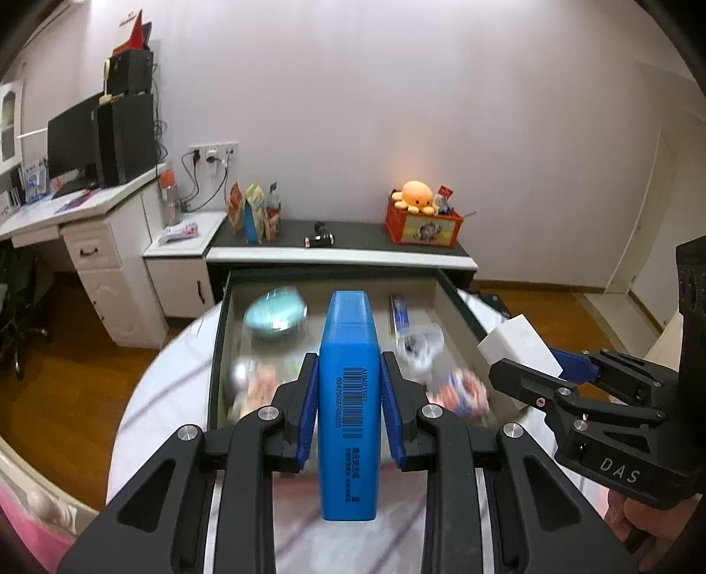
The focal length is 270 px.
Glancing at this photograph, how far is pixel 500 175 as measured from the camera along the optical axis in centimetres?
123.2

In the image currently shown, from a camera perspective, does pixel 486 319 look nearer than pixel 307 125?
Yes

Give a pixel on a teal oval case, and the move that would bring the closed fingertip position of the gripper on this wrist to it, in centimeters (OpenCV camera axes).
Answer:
[276, 316], offset (-7.6, -0.7, 15.9)

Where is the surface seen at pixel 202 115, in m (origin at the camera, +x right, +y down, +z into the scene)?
(-0.643, -0.783, 0.910)

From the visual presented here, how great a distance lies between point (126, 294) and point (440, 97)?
1.602 metres

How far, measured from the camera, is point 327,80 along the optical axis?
2.963 feet

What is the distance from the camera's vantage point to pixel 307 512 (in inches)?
6.46

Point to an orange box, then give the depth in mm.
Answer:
(421,228), 1165 mm

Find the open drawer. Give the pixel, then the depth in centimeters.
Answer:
[459, 305], 31.9 centimeters

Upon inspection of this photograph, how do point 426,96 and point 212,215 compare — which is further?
point 212,215

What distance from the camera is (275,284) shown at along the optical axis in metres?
0.323

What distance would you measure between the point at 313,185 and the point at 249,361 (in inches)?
44.42

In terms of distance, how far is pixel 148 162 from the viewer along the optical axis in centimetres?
86.0

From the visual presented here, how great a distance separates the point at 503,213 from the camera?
4.547 feet

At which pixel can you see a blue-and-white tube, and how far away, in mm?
(399, 311), 345 mm

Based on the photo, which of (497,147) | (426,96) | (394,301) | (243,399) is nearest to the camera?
(243,399)

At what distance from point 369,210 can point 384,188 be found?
140 millimetres

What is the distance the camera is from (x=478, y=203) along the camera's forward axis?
1337 mm

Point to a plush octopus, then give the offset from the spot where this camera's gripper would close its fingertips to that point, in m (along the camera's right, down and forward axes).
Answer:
[414,194], offset (0.294, -0.442, 0.955)

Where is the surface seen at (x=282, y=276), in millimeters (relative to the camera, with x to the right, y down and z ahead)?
(-76, -17, 322)

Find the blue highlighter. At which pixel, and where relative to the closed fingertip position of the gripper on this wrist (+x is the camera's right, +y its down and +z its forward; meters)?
(348, 398), offset (0.001, 0.008, -0.028)

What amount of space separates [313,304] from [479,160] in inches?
51.72

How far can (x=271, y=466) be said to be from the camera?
2.71 inches
